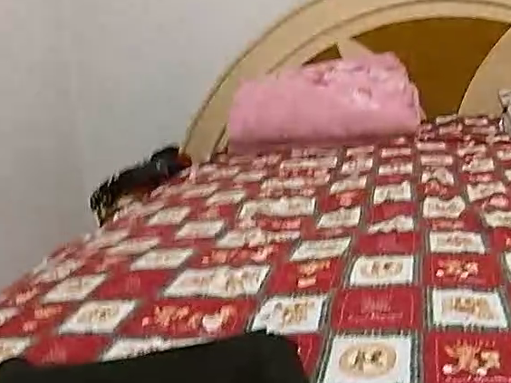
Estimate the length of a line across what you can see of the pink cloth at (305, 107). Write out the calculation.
True size ≈ 56.7 cm
Edge pixels: (229, 120), (416, 90)
Size in pixels = √((416 − 229)² + (120 − 90)²) = 189 px
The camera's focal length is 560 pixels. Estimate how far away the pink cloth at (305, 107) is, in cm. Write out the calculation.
Depth = focal length × true size / size in pixels = 560 × 56.7 / 189 = 168.0 cm
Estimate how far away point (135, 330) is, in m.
0.621
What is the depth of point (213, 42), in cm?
199.2
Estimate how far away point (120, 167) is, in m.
2.236
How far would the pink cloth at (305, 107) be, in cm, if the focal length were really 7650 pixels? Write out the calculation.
Depth = focal length × true size / size in pixels = 7650 × 56.7 / 189 = 2295.0 cm
